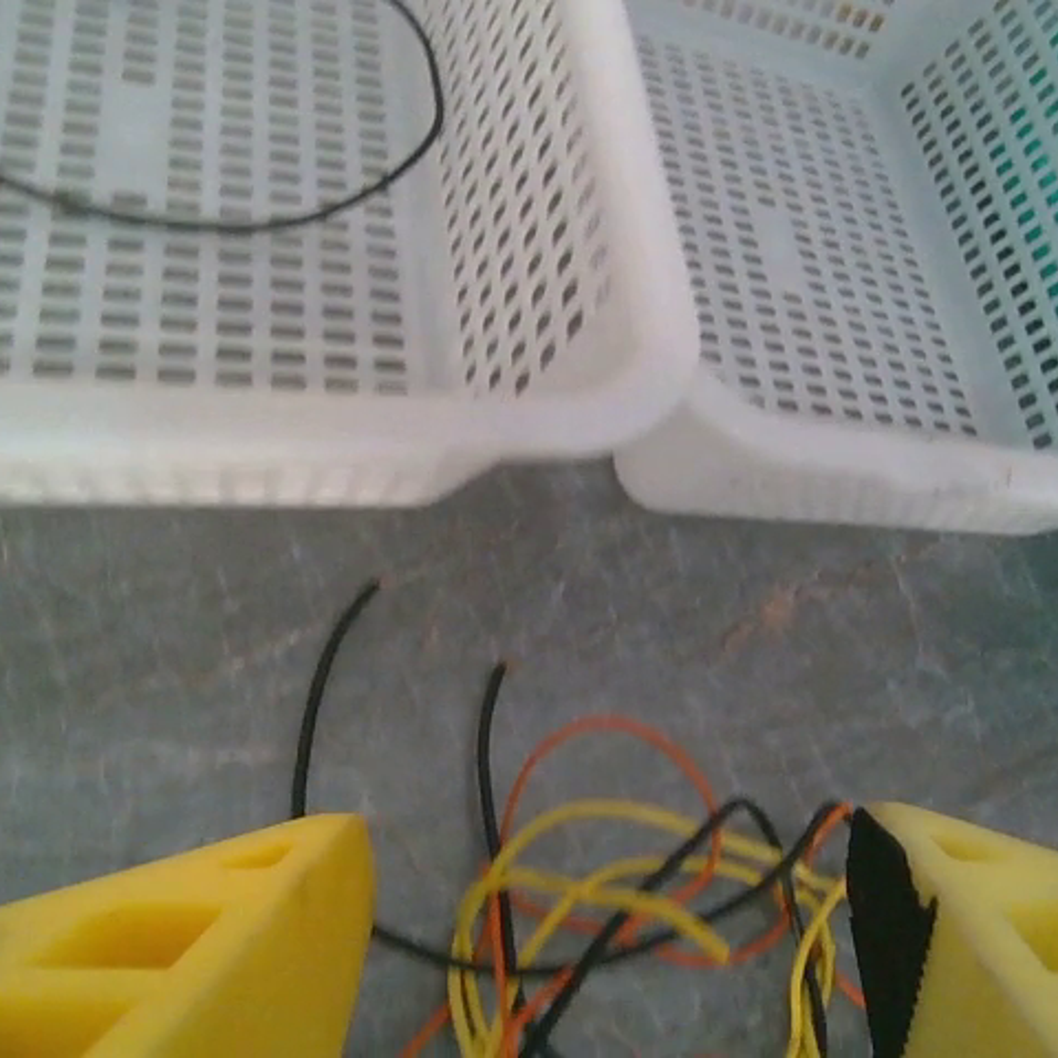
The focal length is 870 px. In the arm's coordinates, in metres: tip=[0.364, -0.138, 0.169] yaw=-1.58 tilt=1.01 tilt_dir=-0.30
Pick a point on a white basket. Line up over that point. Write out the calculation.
White basket: pixel (486, 318)
Going straight down, the gripper lands at: (369, 938)
Error right in the picture ≈ 0.008 m
Error up in the picture ≈ 0.172 m
Picture right, in the arm's axes = (cos(yaw), sin(yaw)) = (cos(-1.58), sin(-1.58)) = (-0.009, -1.000)
Picture up, in the arm's axes = (-sin(yaw), cos(yaw)) = (1.000, -0.009)
Move = error right × picture right + error up × picture up = 0.008 × (-0.009, -1.000) + 0.172 × (1.000, -0.009) = (0.172, -0.010) m
Target = tip + move = (0.364, -0.138) + (0.172, -0.010) = (0.536, -0.148) m
Distance to move = √(0.172² + (-0.010)²) = 0.172 m
Lined up to begin with (within 0.02 m)? 0.172 ≥ 0.02, so no
